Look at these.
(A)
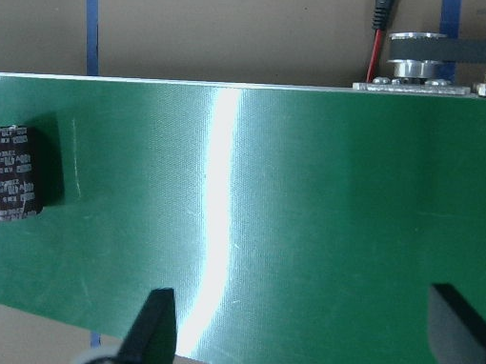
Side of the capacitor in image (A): left.
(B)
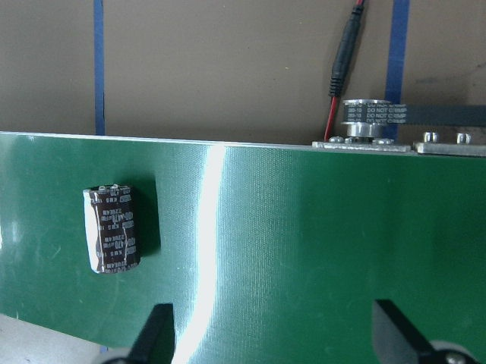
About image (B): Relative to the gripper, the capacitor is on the left.
